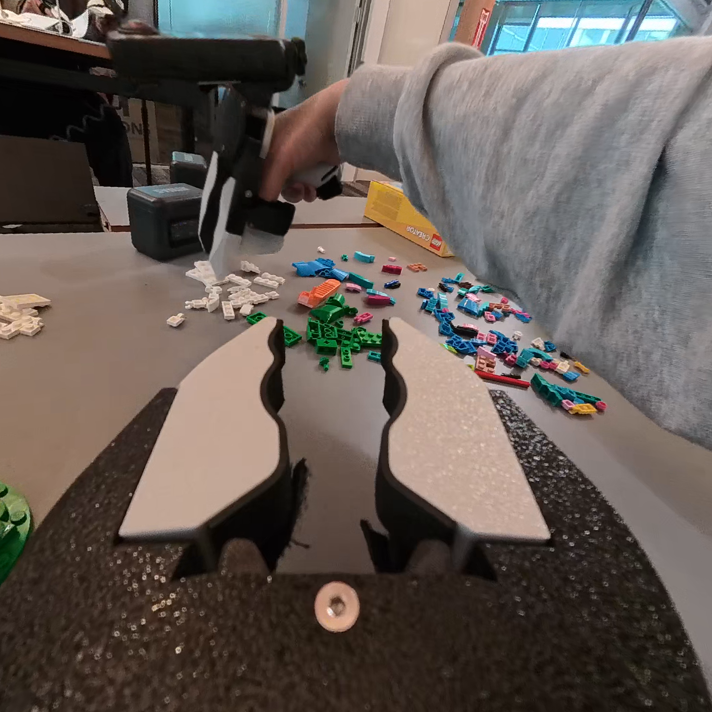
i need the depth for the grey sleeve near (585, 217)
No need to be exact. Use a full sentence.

Seen from the camera, the grey sleeve near (585, 217) lies at a depth of 19 centimetres.

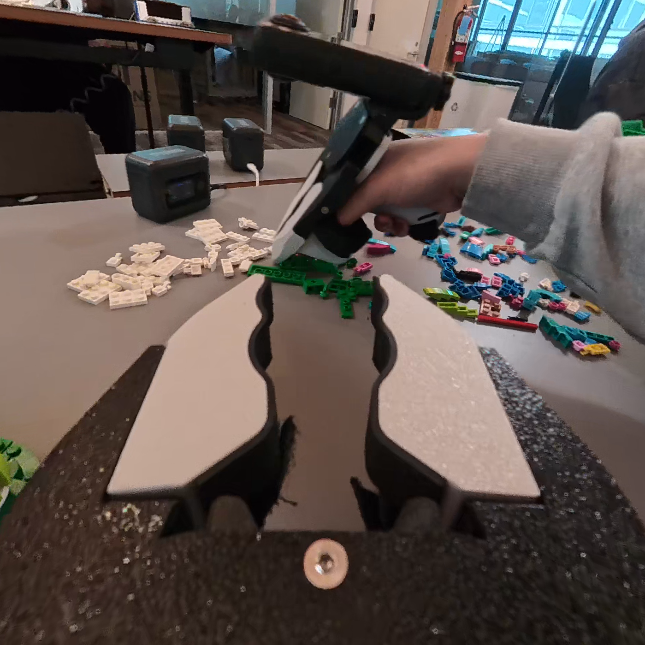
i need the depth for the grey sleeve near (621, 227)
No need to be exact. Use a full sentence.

Seen from the camera, the grey sleeve near (621, 227) lies at a depth of 22 centimetres.

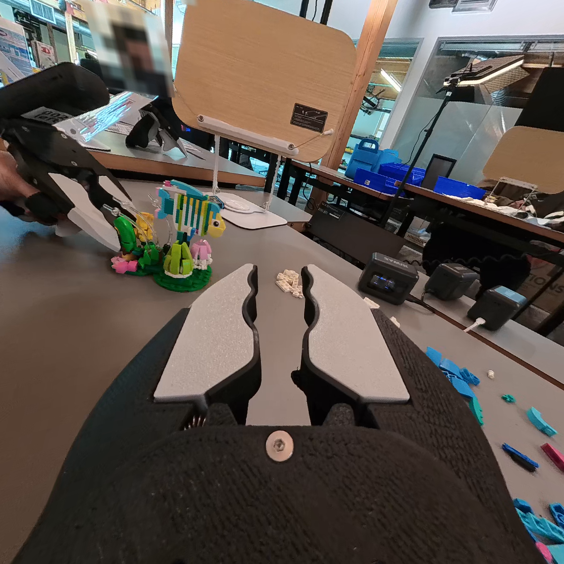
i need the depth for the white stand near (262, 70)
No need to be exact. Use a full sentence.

Seen from the camera, the white stand near (262, 70) lies at a depth of 47 centimetres.

